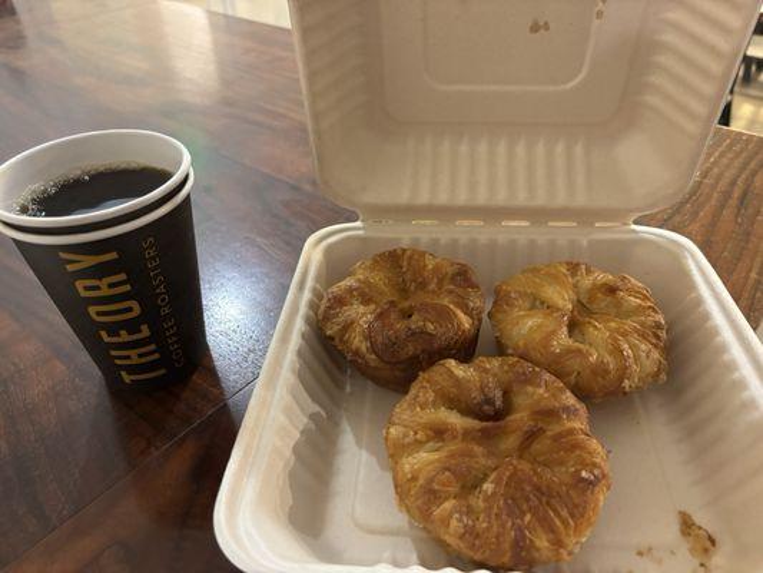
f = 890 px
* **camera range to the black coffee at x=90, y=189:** 36.8cm
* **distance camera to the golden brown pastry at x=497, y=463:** 34.1cm
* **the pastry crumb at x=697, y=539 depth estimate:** 35.7cm
